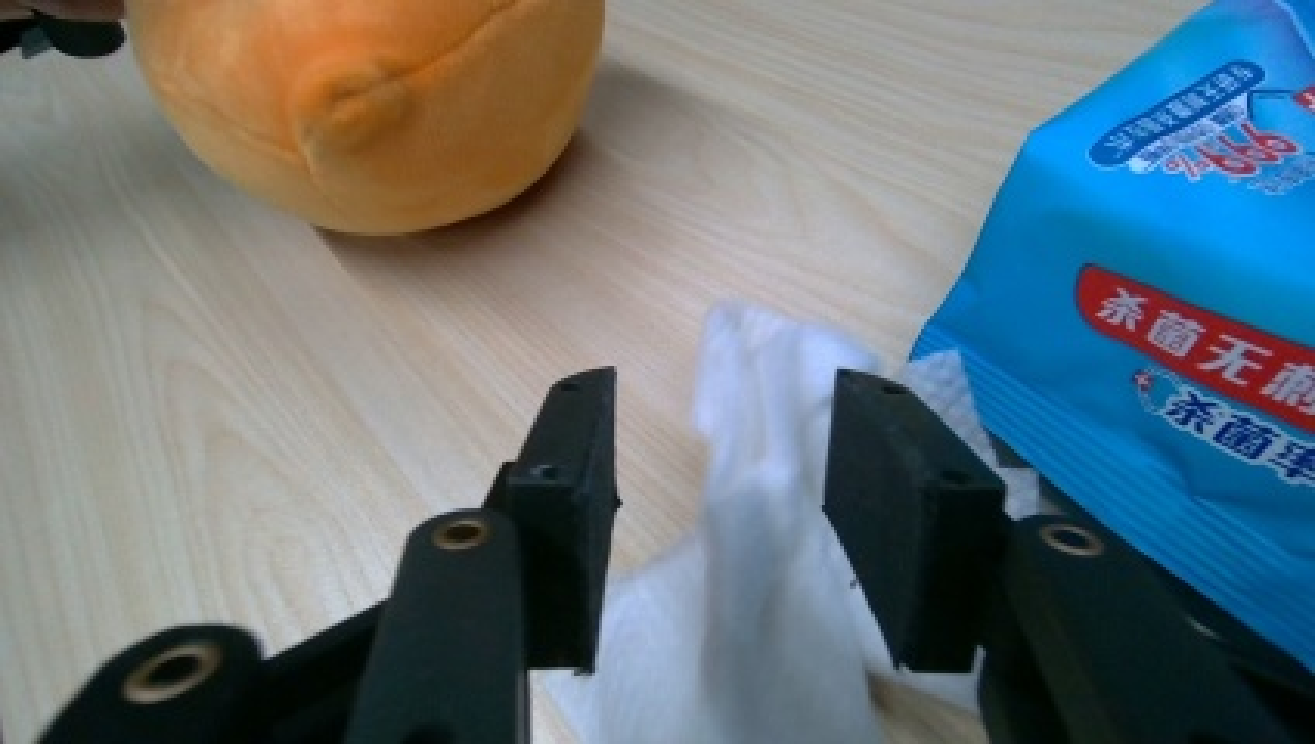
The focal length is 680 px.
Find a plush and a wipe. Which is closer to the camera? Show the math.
Plush: at (379, 113), depth ≈ 17.0 cm
Wipe: at (1124, 317), depth ≈ 10.6 cm
Comparison: 10.6 < 17.0
Closer: wipe
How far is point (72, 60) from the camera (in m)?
0.41
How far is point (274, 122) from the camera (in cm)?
17.3
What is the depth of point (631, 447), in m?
0.17
